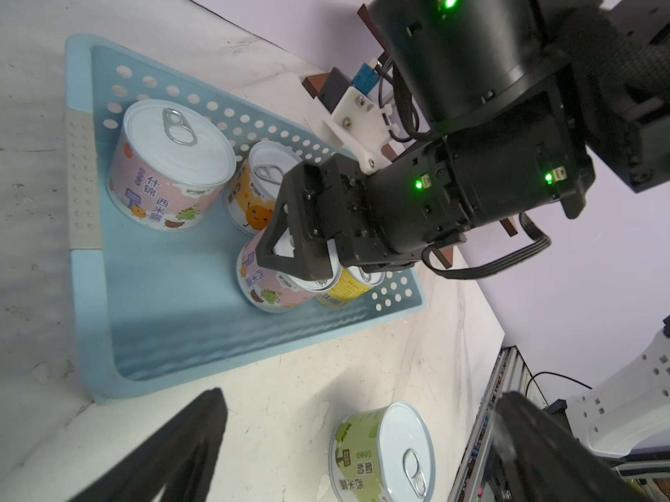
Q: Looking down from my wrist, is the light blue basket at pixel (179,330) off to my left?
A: Yep.
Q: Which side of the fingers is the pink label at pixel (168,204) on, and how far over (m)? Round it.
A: Left 0.15 meters.
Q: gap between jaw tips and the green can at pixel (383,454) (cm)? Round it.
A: 16 centimeters.
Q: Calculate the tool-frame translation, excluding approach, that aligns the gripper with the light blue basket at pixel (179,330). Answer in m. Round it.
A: Left 0.14 meters, then down 0.06 meters.
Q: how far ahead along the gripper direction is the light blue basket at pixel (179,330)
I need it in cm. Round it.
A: 10 centimeters.
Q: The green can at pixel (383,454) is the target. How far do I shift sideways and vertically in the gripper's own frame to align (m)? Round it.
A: Right 0.02 meters, then down 0.15 meters.
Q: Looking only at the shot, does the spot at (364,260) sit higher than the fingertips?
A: Yep.
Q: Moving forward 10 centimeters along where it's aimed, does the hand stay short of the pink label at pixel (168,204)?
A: Yep.
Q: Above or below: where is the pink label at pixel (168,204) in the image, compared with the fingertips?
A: Above.
